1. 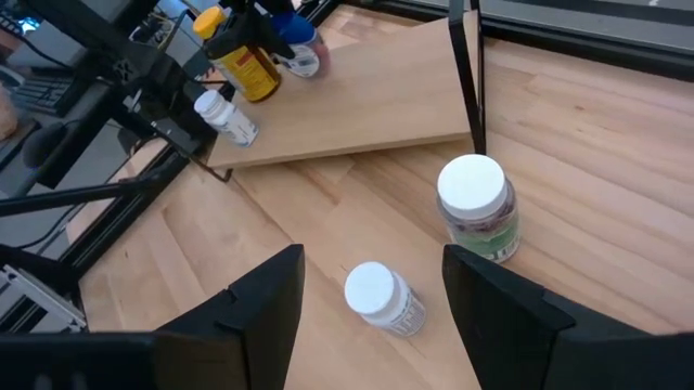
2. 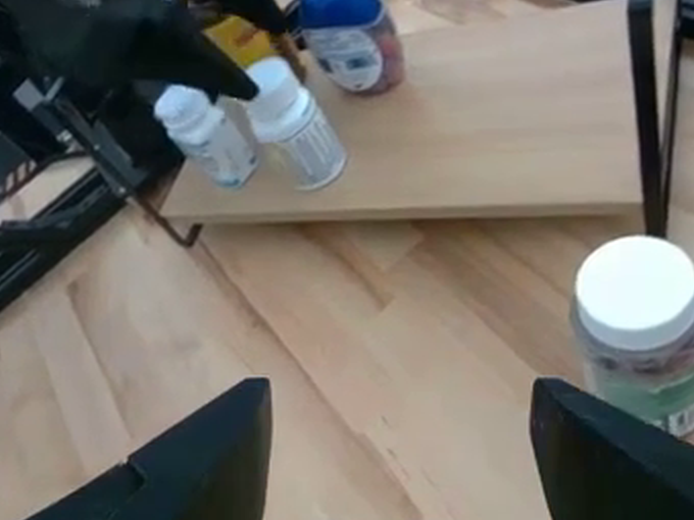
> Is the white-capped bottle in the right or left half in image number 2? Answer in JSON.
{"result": "left"}
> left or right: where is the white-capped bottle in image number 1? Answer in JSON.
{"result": "left"}
